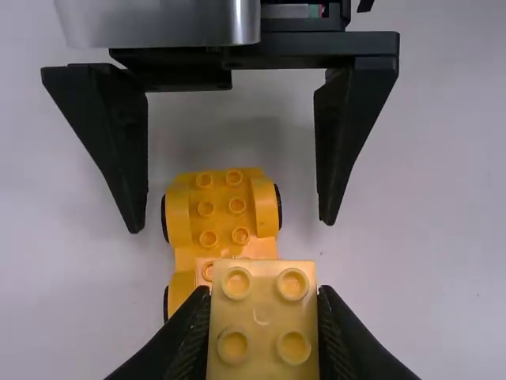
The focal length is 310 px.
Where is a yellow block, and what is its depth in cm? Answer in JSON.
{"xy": [264, 321], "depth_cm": 8.8}
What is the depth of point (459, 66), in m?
0.25
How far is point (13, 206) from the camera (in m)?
0.18
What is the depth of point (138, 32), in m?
0.08
